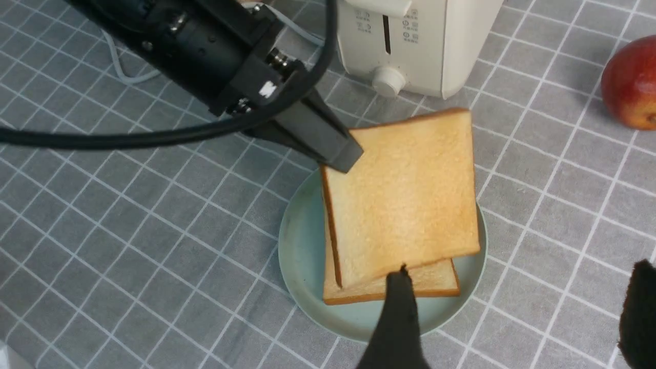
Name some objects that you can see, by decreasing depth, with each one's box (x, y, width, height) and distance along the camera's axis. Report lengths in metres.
- light green plate: [278, 172, 209, 170]; 0.441 m
- white toaster: [338, 0, 166, 98]; 0.397 m
- red apple: [601, 35, 55, 95]; 0.388 m

